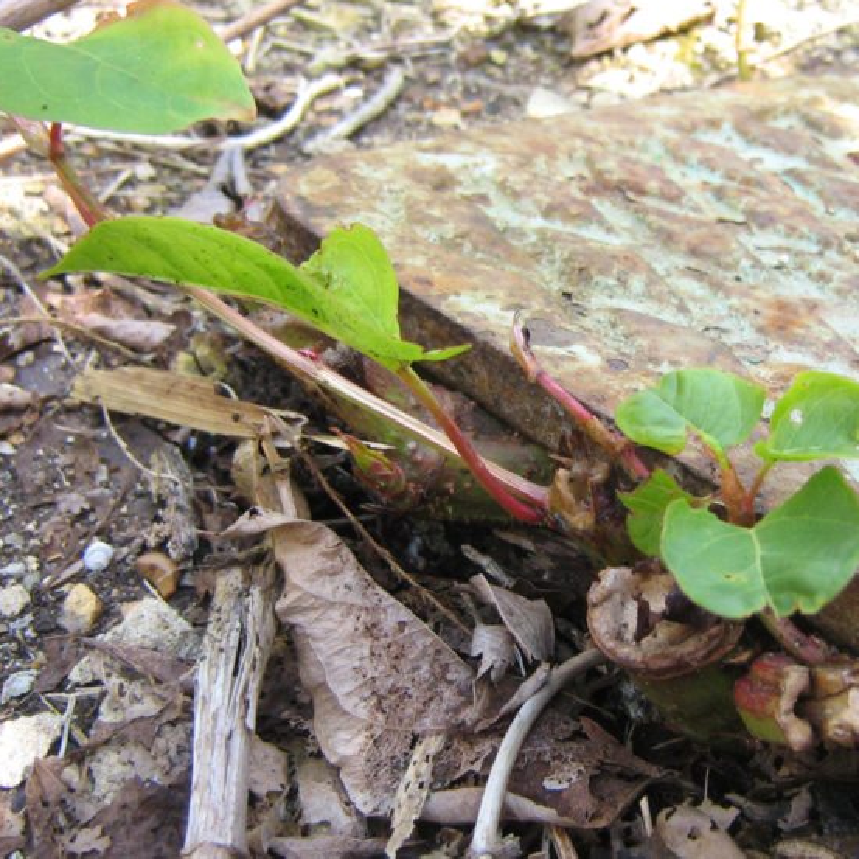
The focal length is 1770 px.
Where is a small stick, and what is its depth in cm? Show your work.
Location: (362, 112)
Edges: (311, 151), (406, 78)
Size in pixels = sqrt((406 - 311)**2 + (151 - 78)**2) = 120 px
True size ~ 5.0 cm
Distance from the camera = focal length * true size / size in pixels = 1770 * 5.0 / 120 = 73.8 cm
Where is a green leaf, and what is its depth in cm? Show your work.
Location: (247, 280)
Edges: (89, 233), (459, 348)
Size in pixels = sqrt((459 - 89)**2 + (348 - 233)**2) = 387 px
True size ~ 9.2 cm
Distance from the camera = focal length * true size / size in pixels = 1770 * 9.2 / 387 = 42.1 cm
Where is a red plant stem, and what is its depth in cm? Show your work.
Location: (295, 361)
Edges: (48, 156), (542, 510)
Size in pixels = sqrt((542 - 48)**2 + (510 - 156)**2) = 608 px
True size ~ 15.8 cm
Distance from the camera = focal length * true size / size in pixels = 1770 * 15.8 / 608 = 46.0 cm
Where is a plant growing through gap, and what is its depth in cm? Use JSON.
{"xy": [361, 317], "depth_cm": 43.2}
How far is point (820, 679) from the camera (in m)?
0.399
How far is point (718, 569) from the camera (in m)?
0.373
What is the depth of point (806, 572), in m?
0.369
